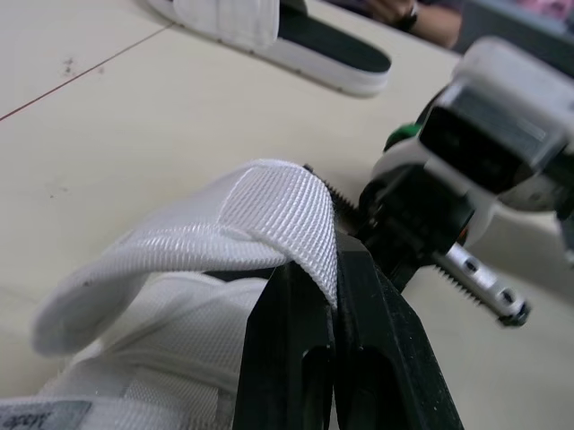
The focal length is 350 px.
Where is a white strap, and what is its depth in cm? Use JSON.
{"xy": [264, 215], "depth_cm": 6.9}
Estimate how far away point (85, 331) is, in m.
0.078
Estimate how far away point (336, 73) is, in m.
0.343
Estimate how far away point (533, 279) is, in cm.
24.8
